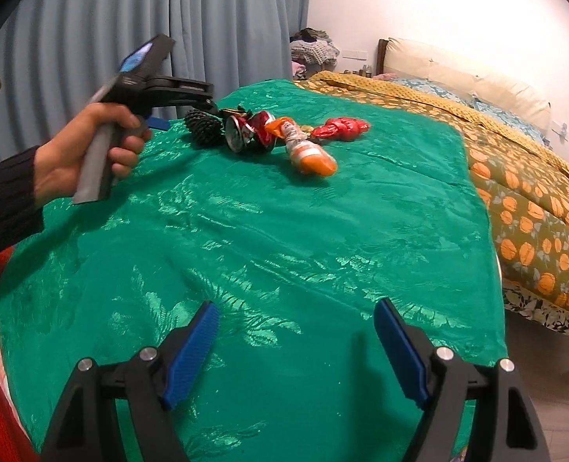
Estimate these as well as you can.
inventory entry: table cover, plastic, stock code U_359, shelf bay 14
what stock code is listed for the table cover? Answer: U_359
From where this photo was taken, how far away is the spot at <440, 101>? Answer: Around 833 mm.
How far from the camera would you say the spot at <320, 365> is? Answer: Around 109 mm.
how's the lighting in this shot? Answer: bright and fairly even
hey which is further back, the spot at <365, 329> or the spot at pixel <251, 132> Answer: The spot at pixel <251, 132>.
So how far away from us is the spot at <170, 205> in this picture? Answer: Around 225 mm.
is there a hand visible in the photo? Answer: yes, on the left
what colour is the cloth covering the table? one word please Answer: green
